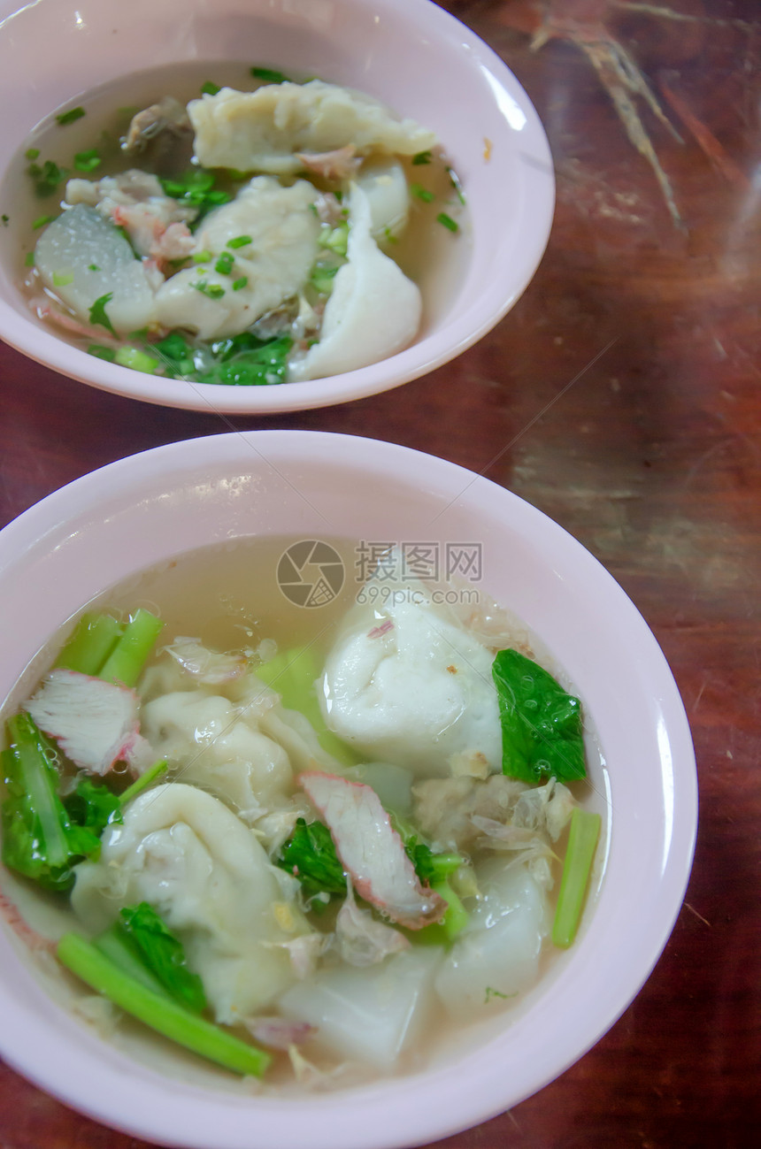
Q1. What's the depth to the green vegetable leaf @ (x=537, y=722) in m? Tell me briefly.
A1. Seen from the camera, the green vegetable leaf @ (x=537, y=722) lies at a depth of 0.287 m.

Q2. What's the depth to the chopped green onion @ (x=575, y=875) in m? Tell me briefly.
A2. Seen from the camera, the chopped green onion @ (x=575, y=875) lies at a depth of 0.271 m.

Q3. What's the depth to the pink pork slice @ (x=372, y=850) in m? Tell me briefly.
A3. Seen from the camera, the pink pork slice @ (x=372, y=850) lies at a depth of 0.270 m.

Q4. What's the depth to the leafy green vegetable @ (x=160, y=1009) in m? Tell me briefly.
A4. Seen from the camera, the leafy green vegetable @ (x=160, y=1009) lies at a depth of 0.249 m.

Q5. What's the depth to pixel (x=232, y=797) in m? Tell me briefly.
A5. Seen from the camera, pixel (x=232, y=797) lies at a depth of 0.281 m.

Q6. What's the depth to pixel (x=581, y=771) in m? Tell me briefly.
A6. Seen from the camera, pixel (x=581, y=771) lies at a depth of 0.283 m.

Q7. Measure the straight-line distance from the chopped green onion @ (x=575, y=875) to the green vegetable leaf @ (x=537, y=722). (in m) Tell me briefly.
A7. The distance from the chopped green onion @ (x=575, y=875) to the green vegetable leaf @ (x=537, y=722) is 0.037 m.

